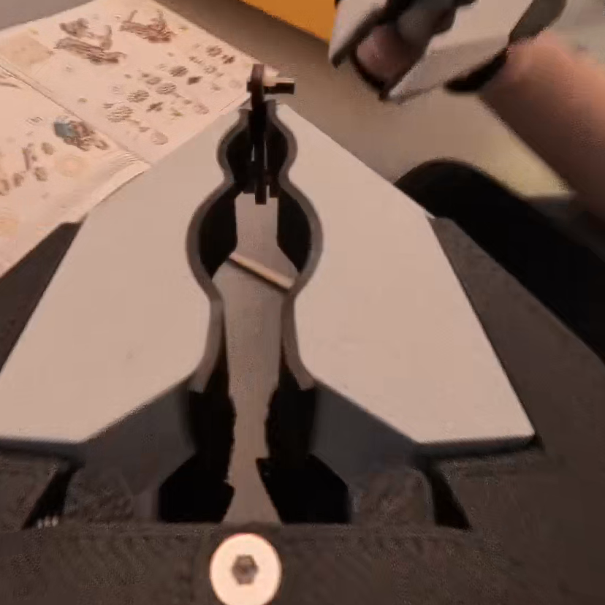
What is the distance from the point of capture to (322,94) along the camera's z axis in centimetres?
42.6

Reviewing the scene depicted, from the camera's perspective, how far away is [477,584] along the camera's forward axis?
0.06 metres

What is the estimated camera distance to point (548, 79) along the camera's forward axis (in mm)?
372

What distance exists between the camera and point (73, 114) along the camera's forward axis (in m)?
0.31

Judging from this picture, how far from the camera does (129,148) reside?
31.4 centimetres

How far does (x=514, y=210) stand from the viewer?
1.282 ft

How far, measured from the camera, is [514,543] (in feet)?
0.21
